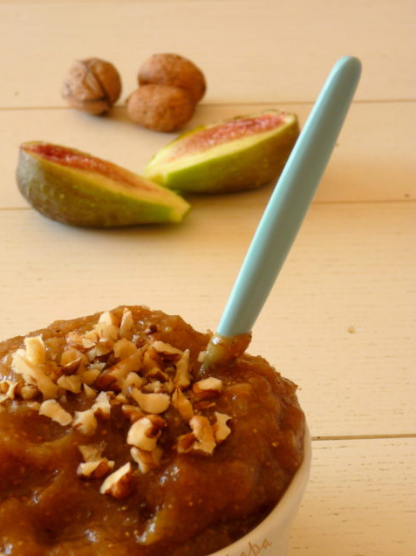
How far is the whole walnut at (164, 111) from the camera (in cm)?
51.3
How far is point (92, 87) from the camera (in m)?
0.516
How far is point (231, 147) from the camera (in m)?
0.439
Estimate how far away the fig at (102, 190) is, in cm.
43.5
